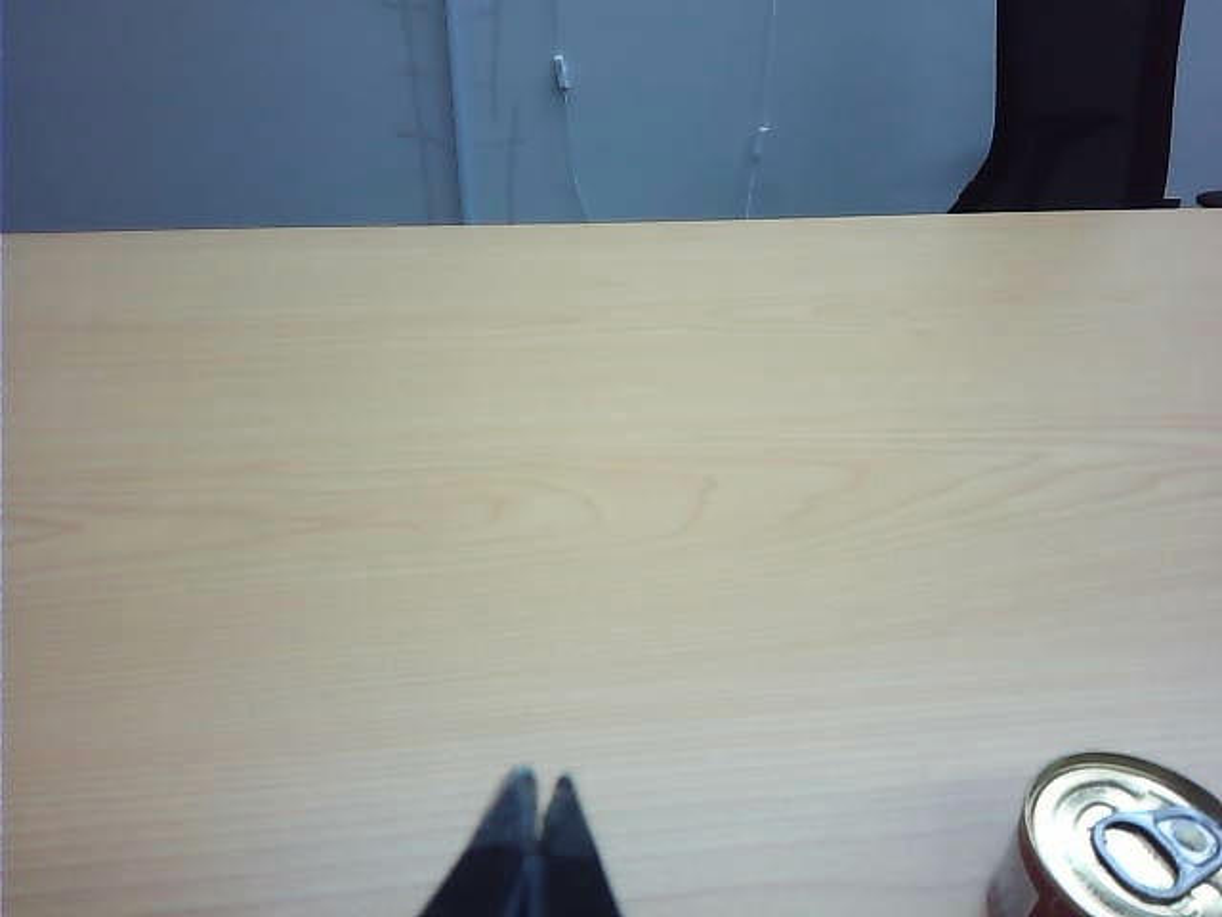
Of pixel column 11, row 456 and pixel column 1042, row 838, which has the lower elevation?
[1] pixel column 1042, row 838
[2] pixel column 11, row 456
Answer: [2] pixel column 11, row 456
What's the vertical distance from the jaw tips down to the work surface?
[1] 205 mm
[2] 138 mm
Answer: [2] 138 mm
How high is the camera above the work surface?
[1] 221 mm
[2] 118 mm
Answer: [1] 221 mm
